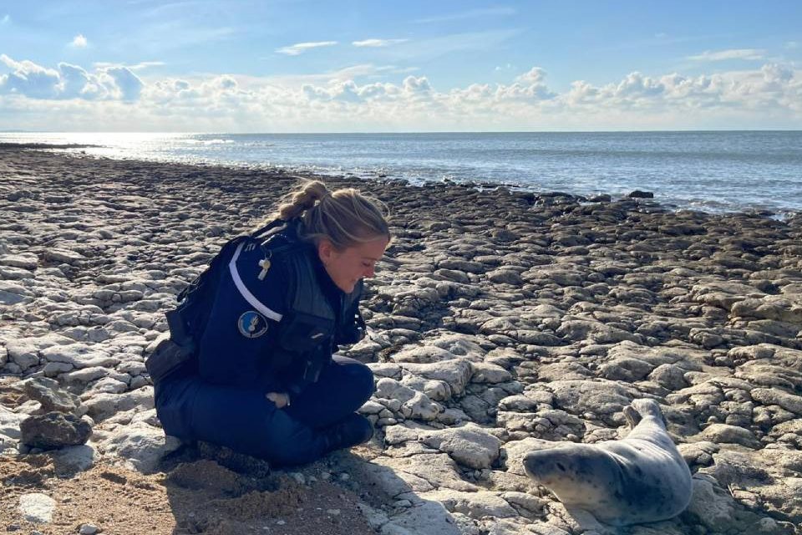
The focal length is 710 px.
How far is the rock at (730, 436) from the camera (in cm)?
425.0
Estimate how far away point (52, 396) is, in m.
3.988
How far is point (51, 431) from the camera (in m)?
3.629
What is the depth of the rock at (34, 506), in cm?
304.5
